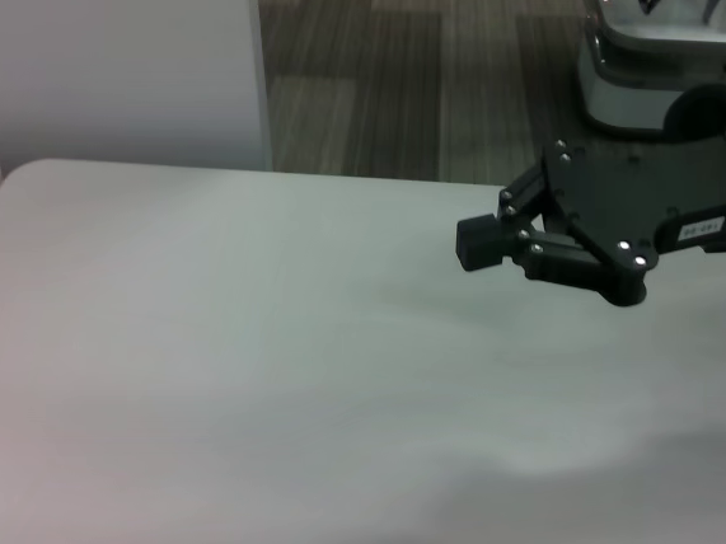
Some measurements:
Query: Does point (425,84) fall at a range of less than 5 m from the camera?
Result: Yes.
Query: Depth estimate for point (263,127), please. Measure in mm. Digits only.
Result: 640
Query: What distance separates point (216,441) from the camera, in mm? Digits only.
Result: 421
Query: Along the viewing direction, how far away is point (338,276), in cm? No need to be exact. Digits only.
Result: 52
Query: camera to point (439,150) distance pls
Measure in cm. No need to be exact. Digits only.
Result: 192
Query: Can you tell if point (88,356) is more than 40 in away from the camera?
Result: No.
